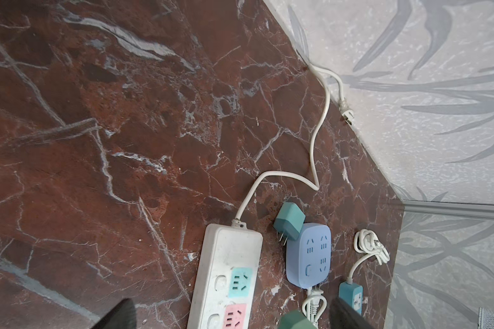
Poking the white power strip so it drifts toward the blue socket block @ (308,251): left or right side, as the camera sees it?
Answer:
Left
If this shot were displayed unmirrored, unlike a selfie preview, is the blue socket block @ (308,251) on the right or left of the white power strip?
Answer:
Right
